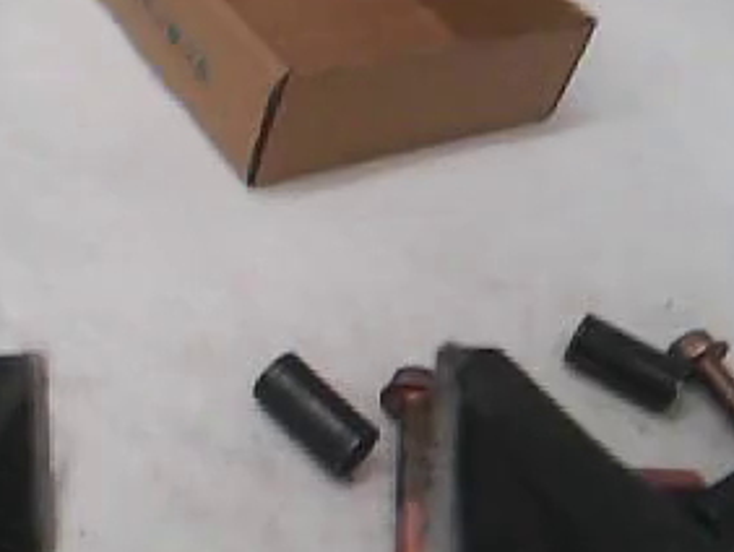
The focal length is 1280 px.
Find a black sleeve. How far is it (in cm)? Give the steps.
Pixel: (318, 417)
Edge pixels: (263, 370), (363, 459)
Span in pixels = √((363 − 263)² + (459 − 370)²) = 134 px
True span ≈ 3.6 cm
Distance = focal length × true span ÷ span in pixels = 1280 × 3.6 ÷ 134 = 34.4 cm
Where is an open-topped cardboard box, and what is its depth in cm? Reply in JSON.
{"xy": [409, 95], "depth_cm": 45.9}
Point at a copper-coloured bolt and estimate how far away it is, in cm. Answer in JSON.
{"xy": [409, 469], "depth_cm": 35.4}
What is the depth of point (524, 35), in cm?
47.2
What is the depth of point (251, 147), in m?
0.438
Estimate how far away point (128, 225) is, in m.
0.418
